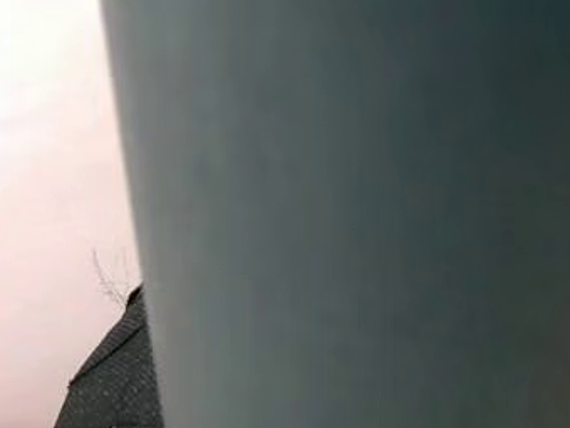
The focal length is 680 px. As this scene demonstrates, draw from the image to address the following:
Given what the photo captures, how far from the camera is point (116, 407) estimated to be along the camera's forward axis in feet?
0.233

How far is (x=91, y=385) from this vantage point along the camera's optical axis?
76mm

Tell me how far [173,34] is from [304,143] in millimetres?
13

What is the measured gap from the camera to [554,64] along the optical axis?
0.043 m

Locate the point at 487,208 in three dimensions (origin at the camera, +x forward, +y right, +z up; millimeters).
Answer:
(47, 14, 0)

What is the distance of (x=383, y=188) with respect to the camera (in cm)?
4.8

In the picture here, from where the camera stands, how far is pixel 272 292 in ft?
0.183

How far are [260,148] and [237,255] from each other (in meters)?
0.010

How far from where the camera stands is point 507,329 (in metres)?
0.052

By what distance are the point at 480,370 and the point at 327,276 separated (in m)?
0.014

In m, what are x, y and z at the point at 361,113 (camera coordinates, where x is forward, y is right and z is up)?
(0.046, 0.005, 0.007)

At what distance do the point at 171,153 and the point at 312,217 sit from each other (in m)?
0.014

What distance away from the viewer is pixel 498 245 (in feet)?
0.160

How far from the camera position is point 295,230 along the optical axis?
0.171ft

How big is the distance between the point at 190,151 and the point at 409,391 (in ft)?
0.086

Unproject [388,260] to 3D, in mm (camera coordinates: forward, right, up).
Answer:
(51, 8, -3)

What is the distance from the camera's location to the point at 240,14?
4.7 centimetres
